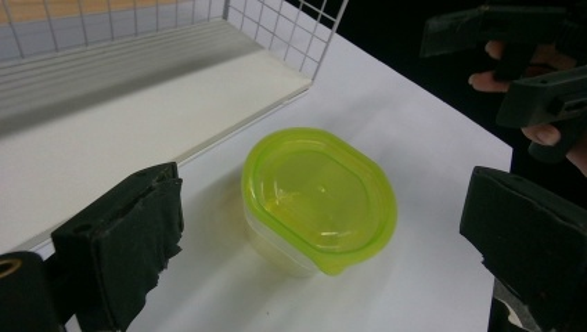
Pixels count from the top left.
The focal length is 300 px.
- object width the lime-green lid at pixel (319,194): 102 millimeters
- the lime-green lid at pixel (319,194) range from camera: 199 millimeters
